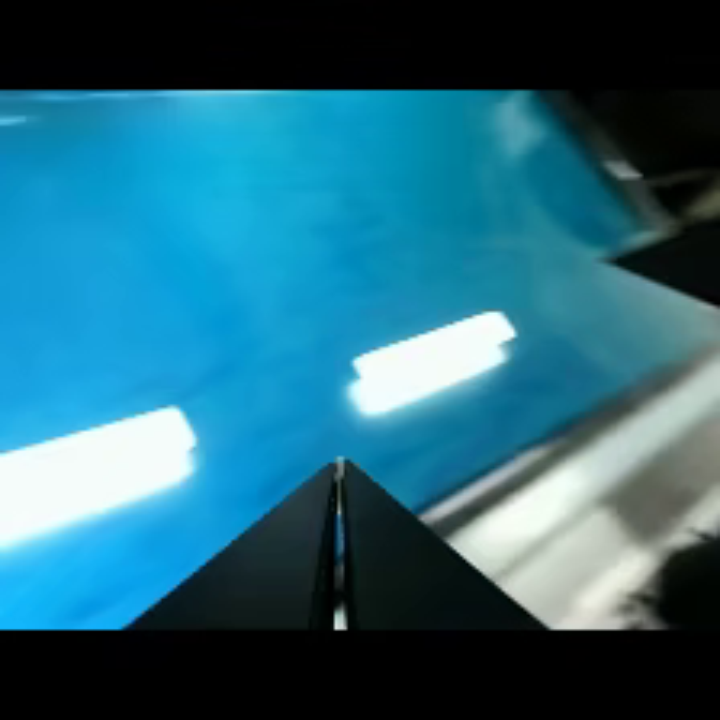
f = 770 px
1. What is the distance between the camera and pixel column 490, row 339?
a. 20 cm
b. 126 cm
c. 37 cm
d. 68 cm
d
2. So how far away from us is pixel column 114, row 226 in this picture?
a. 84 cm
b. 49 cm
b
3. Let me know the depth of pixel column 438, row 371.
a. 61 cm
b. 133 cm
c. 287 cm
a
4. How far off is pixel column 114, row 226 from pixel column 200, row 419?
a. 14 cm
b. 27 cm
a
